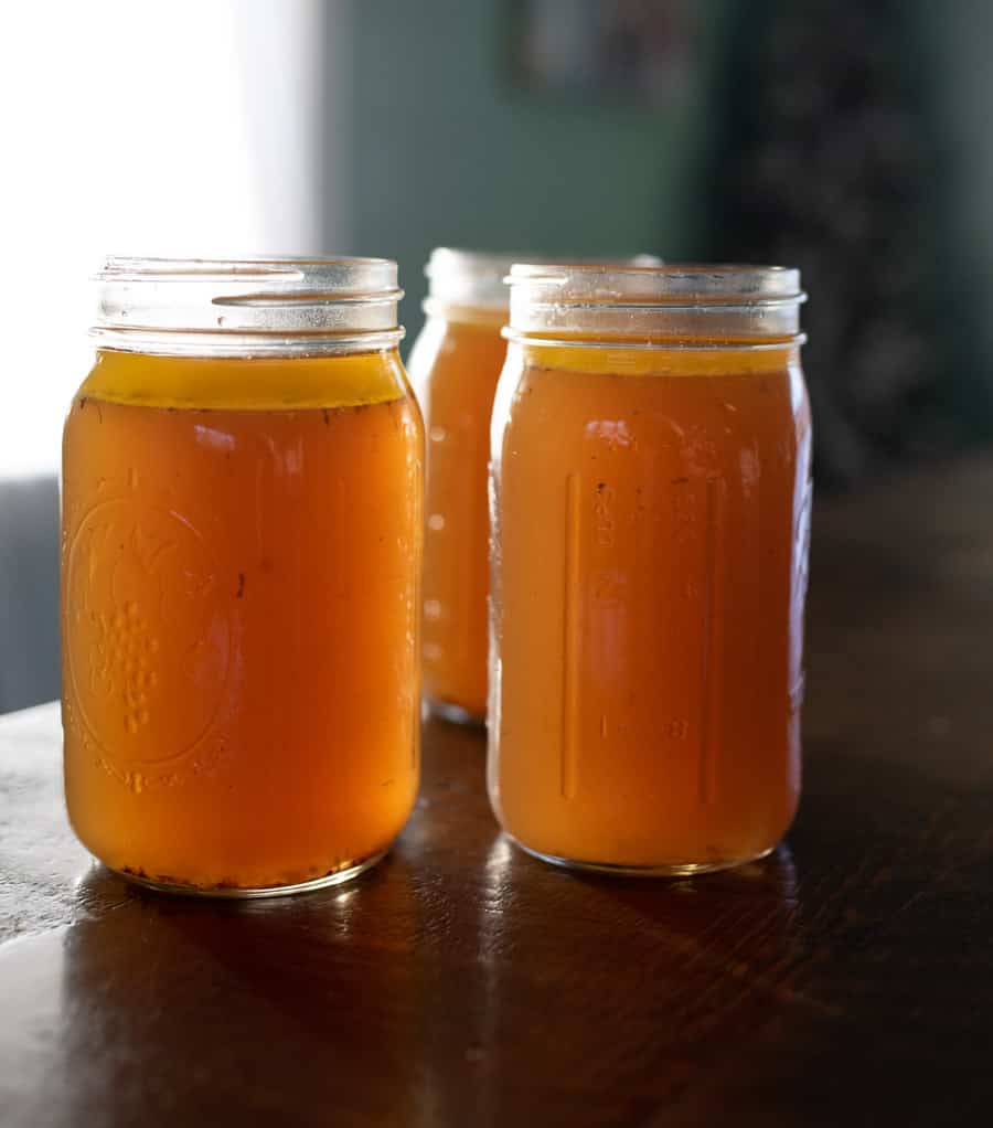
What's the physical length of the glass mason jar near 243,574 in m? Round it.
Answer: 0.17 meters
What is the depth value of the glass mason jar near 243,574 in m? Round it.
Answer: 0.63 meters
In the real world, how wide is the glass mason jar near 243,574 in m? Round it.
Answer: 0.10 meters
